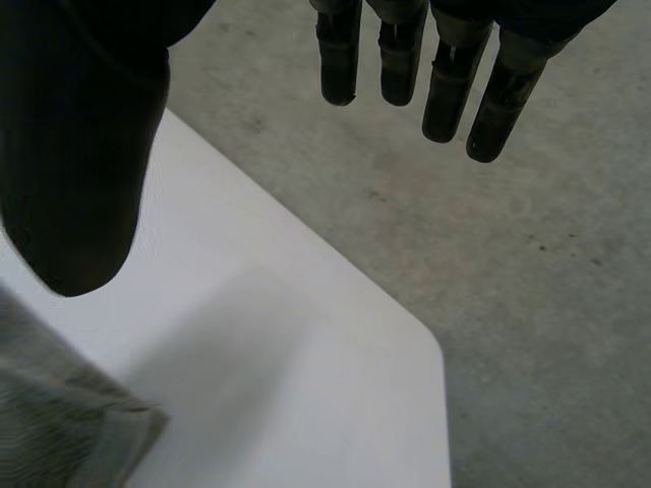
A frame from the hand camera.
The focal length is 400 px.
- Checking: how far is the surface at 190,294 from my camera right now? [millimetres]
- Approximately 356 mm.
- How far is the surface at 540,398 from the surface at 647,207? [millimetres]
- Approximately 336 mm.
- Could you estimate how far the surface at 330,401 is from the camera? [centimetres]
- Approximately 36.9 cm.
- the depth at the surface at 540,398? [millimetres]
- Approximately 651 mm.
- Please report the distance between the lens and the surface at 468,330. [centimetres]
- Approximately 63.9 cm.
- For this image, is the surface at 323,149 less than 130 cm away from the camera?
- Yes.
